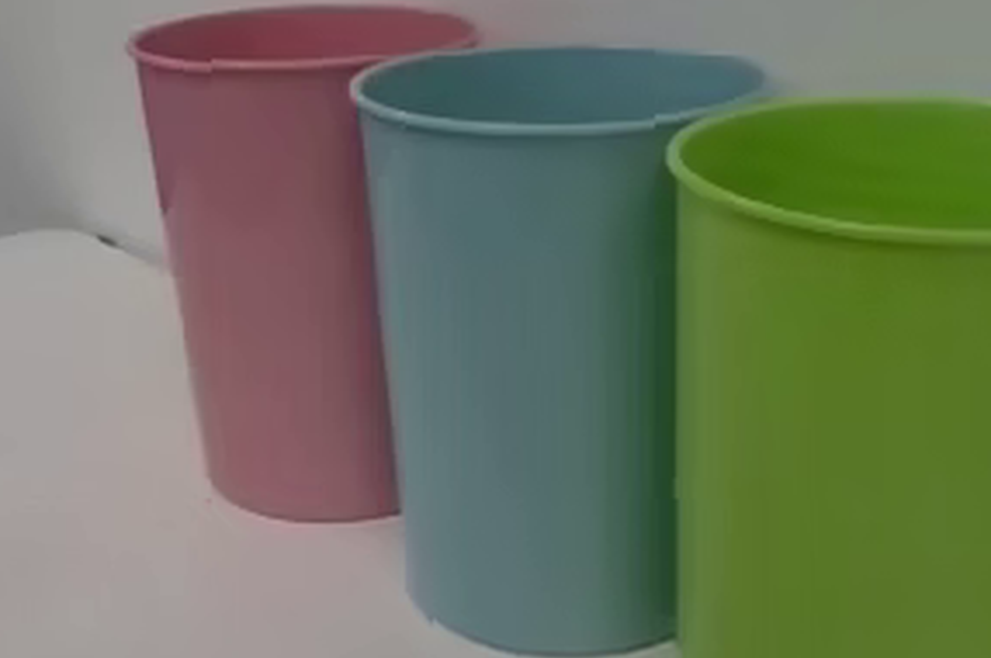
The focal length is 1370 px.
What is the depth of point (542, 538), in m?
0.545
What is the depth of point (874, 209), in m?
0.495
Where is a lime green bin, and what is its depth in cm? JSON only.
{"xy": [913, 403], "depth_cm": 38.5}
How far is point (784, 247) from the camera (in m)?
0.377
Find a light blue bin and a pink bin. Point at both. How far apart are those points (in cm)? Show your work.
Light blue bin: at (521, 247), depth ≈ 48.2 cm
Pink bin: at (254, 147), depth ≈ 57.9 cm
Offset across the image ≈ 13.3 cm
Depth offset = 57.9 - 48.2 = 9.7 cm
Straight-line distance = √(offset across the image² + depth offset²) = √(13.3² + 9.7²) = 16.5 cm
